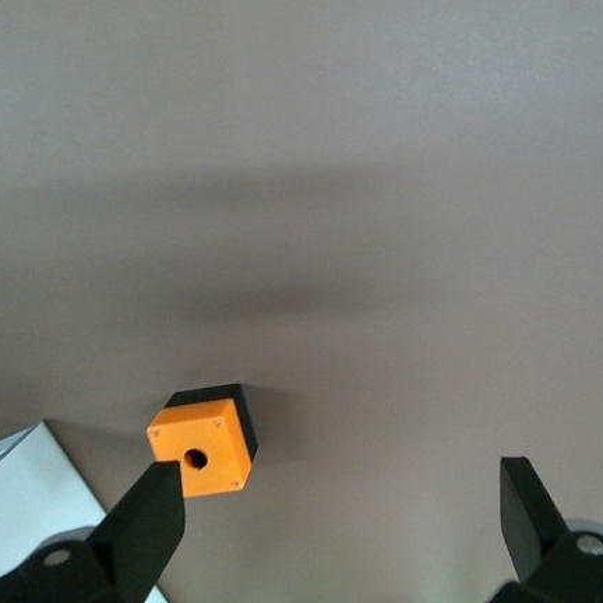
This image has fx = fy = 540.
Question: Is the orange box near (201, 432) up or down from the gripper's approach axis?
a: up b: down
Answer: b

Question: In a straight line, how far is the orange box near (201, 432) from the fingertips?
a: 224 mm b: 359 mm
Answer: b

